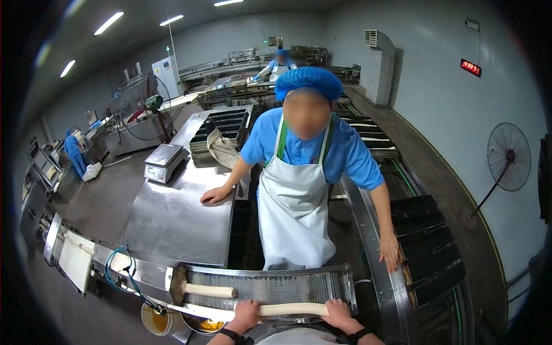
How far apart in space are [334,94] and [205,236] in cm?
81.9

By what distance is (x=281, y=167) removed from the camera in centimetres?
71.7

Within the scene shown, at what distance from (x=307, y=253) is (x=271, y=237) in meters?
0.20

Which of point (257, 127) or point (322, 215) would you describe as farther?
point (322, 215)

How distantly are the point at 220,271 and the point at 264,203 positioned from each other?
421 mm

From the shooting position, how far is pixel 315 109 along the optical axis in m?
0.48

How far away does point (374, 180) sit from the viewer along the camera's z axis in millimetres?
672

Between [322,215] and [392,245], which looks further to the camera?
[322,215]

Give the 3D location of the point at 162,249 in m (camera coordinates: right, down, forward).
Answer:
(-0.622, 0.363, 0.710)

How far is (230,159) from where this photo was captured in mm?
1118

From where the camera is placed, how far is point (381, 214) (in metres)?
0.65

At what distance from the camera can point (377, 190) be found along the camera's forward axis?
670 millimetres

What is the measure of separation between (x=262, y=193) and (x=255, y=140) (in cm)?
31.7

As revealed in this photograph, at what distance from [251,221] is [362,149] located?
87.3 cm

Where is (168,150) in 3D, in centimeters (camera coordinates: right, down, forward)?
(-83.8, -21.3, 108.8)

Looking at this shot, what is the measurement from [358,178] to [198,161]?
1.09m

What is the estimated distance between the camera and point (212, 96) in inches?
109.20

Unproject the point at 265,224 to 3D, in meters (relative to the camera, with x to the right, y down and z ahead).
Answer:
(-0.093, 0.236, 0.908)

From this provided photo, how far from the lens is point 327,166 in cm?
71.8

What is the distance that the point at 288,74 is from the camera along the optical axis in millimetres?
444
